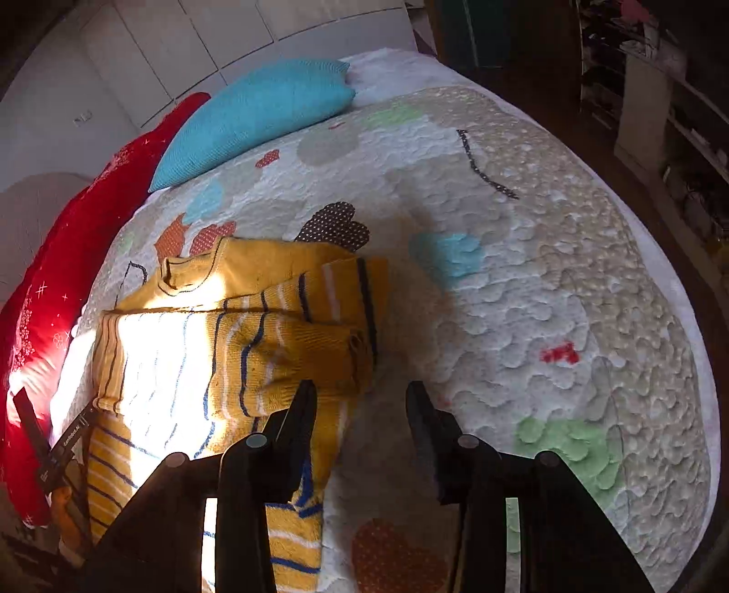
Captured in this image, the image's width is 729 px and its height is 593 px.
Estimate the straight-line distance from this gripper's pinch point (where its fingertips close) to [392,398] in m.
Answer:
0.040

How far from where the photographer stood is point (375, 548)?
11.8 cm

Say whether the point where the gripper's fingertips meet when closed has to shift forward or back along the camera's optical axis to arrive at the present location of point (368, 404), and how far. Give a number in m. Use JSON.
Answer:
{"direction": "forward", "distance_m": 0.035}

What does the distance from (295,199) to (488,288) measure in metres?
0.229

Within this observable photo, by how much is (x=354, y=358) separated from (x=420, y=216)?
0.441 feet

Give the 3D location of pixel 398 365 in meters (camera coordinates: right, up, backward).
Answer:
(0.024, -0.032, -0.170)

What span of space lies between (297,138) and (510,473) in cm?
45.7

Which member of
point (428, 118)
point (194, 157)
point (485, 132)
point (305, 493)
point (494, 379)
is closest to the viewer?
point (305, 493)

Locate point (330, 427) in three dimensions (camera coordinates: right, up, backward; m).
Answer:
(-0.016, -0.061, -0.141)

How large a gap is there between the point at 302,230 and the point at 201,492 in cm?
23.9

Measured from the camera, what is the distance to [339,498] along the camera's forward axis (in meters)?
0.140

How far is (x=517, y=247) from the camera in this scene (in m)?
0.177

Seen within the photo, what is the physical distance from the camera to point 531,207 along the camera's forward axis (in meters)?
0.188

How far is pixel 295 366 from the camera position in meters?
0.156

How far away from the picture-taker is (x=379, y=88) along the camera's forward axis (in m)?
0.444

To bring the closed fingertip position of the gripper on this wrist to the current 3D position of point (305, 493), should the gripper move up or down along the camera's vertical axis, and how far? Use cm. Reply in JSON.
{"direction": "down", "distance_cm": 5.8}

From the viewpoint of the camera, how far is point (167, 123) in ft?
2.090

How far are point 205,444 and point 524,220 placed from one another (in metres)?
0.294

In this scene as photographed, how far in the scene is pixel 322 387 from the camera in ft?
0.489

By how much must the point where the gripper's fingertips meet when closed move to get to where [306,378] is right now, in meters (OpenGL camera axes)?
(-0.031, 0.000, -0.023)

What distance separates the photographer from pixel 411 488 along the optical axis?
0.435ft

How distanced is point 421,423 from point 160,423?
0.236m

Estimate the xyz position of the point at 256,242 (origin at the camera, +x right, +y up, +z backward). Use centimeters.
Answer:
(-9.7, 6.7, -24.6)

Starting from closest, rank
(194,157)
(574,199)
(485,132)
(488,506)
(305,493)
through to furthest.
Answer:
(488,506) → (305,493) → (574,199) → (485,132) → (194,157)

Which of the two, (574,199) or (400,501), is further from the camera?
(574,199)

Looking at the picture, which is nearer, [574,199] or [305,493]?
[305,493]

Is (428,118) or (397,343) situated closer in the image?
(397,343)
